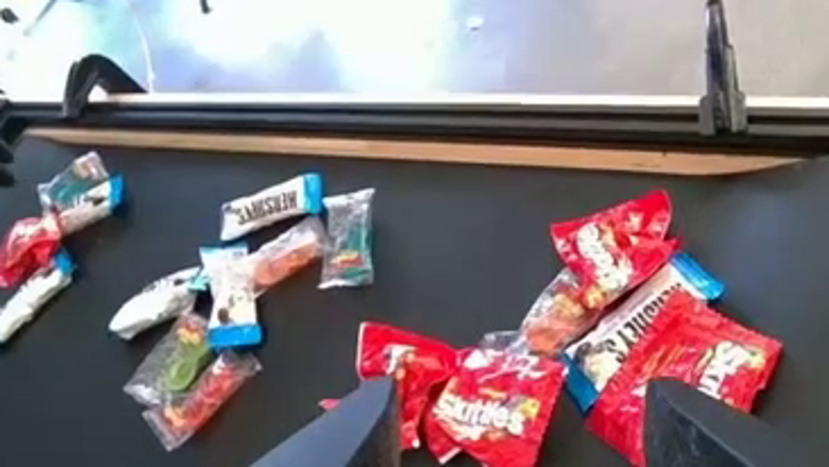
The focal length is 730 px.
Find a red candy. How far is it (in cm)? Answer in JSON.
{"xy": [490, 415], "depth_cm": 37.3}
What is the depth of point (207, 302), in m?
0.52
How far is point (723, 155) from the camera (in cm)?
41.9
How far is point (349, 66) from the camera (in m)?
2.05
